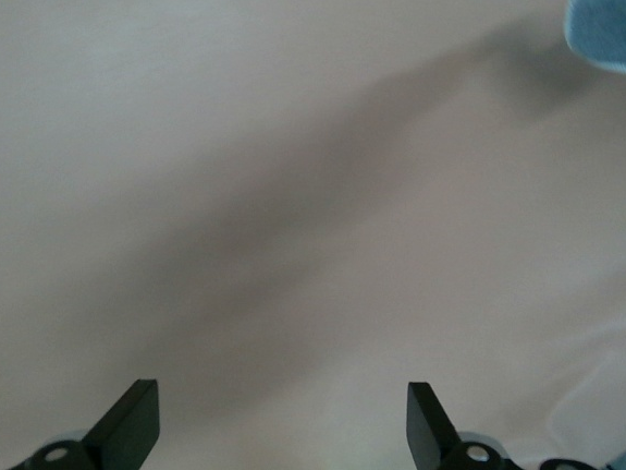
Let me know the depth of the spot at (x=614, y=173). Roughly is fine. 560mm
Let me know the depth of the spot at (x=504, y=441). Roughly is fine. 670mm
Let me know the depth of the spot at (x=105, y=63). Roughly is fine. 369mm
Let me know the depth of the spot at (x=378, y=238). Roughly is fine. 496mm
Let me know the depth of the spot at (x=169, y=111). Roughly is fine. 395mm
